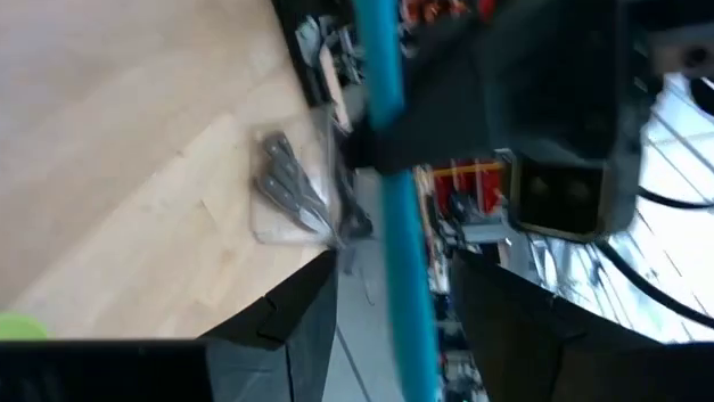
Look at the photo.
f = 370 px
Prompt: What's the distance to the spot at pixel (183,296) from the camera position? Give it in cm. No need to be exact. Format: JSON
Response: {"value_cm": 32}

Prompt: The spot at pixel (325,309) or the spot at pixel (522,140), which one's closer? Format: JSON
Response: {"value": "spot at pixel (325,309)"}

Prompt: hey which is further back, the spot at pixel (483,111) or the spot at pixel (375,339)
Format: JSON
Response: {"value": "spot at pixel (375,339)"}

